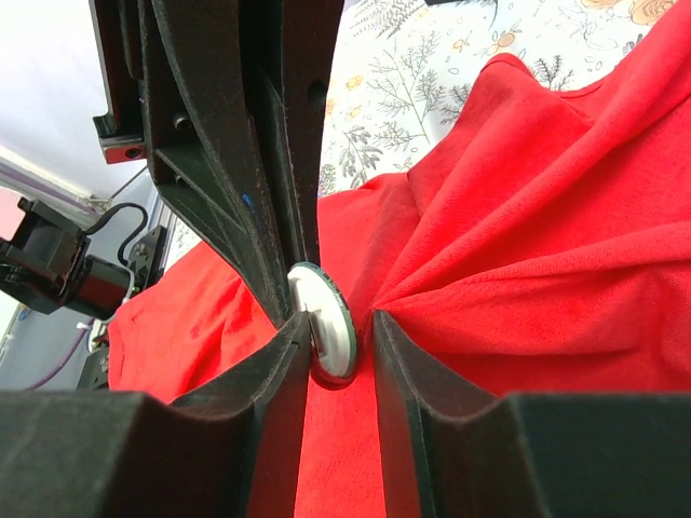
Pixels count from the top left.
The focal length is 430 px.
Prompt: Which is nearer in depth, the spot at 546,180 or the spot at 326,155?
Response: the spot at 546,180

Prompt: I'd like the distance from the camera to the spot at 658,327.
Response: 15.0 cm

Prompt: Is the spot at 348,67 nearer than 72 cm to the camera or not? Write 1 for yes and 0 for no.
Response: 1

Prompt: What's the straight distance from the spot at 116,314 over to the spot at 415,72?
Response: 38.4 cm

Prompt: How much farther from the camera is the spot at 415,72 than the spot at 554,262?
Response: 18.8 cm

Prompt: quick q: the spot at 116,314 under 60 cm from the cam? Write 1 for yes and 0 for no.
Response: 1

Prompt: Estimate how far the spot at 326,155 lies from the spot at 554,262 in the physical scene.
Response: 25.1 cm

